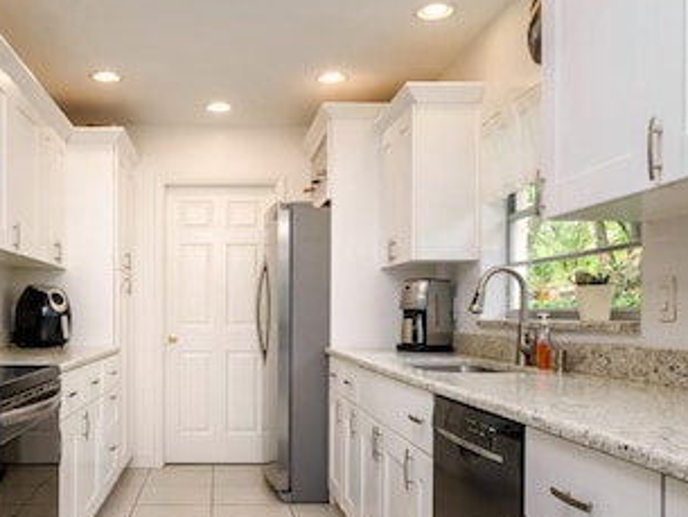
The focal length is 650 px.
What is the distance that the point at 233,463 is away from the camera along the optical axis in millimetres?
4725

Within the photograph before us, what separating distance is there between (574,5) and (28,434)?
1979 mm

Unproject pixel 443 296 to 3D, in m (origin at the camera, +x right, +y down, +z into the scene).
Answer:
(0.51, 0.21, 3.54)

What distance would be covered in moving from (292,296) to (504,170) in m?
1.41

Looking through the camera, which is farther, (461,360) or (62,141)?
(62,141)

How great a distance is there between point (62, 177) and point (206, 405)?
1.98 metres

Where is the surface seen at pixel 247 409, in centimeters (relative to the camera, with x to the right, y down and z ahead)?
(-74, 113, 477)

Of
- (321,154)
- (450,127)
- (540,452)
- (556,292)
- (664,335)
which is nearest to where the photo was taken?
(540,452)

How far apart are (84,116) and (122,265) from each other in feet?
3.96

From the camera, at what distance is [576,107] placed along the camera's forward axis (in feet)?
6.06

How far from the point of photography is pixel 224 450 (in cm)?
472

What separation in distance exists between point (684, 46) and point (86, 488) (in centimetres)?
281

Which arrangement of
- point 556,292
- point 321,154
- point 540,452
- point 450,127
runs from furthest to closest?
1. point 321,154
2. point 450,127
3. point 556,292
4. point 540,452

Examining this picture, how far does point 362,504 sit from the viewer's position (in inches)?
117

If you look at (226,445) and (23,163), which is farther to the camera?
(226,445)

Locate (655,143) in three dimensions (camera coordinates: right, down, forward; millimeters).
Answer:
(661, -246, 1507)

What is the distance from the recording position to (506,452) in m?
1.52

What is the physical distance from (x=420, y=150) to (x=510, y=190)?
55 cm

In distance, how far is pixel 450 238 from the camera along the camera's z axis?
11.0 feet

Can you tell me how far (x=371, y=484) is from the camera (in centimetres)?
280

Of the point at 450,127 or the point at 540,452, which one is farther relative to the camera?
the point at 450,127

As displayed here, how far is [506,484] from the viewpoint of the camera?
152 cm

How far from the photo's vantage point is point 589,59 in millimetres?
1778
